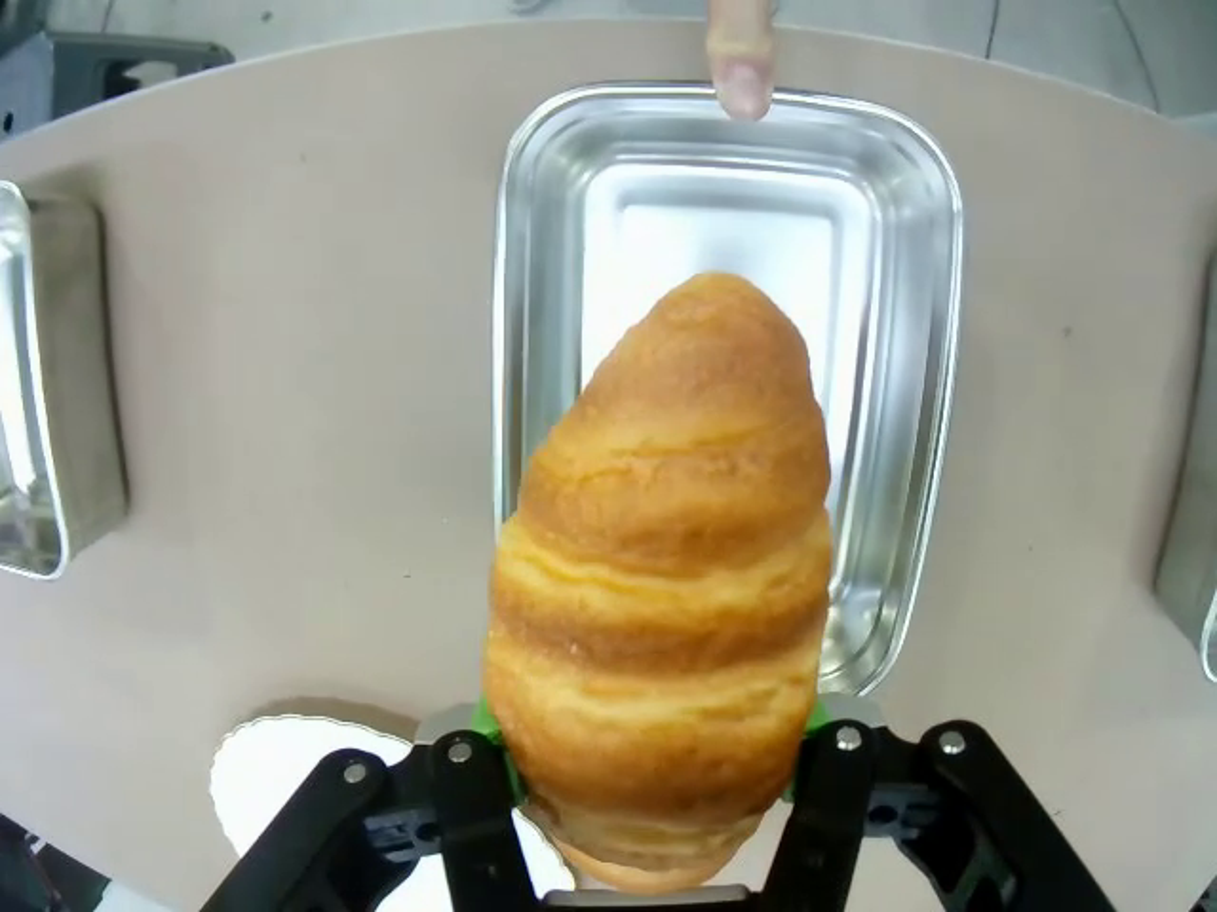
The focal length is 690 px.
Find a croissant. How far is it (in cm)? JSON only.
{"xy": [664, 591], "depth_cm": 9.4}
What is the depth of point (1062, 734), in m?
0.263
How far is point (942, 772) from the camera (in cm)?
8.6
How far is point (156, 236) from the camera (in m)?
0.244
